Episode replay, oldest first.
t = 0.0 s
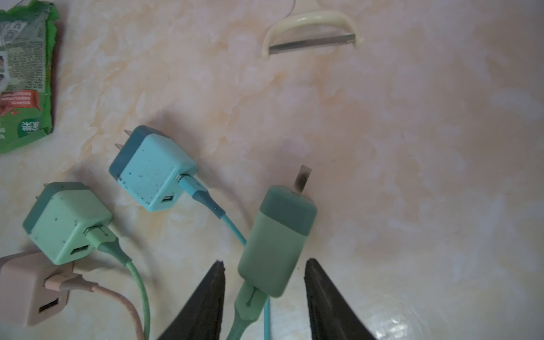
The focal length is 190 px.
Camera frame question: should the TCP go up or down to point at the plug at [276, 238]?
up
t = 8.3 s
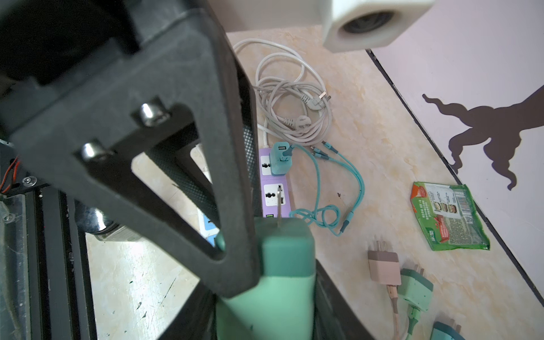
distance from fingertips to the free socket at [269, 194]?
22.3 cm
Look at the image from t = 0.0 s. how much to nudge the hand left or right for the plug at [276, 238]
right by 0.7 cm
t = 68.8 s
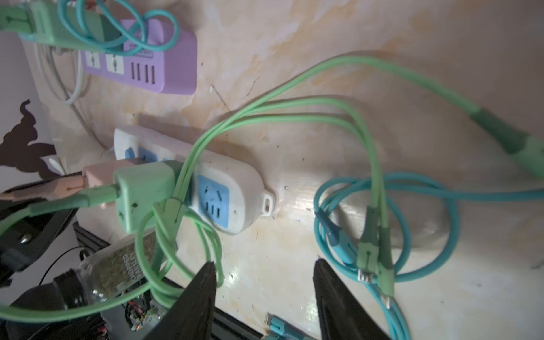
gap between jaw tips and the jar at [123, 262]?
19.5 cm
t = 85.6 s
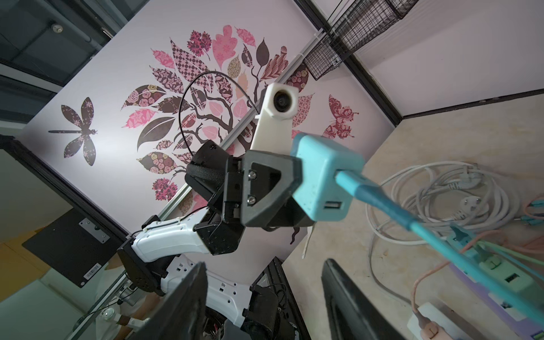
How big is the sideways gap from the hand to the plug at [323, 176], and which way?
right by 3.2 cm
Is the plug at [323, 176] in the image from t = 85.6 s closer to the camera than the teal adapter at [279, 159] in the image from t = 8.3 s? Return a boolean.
true
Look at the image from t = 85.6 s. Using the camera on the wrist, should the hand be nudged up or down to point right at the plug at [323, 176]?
up
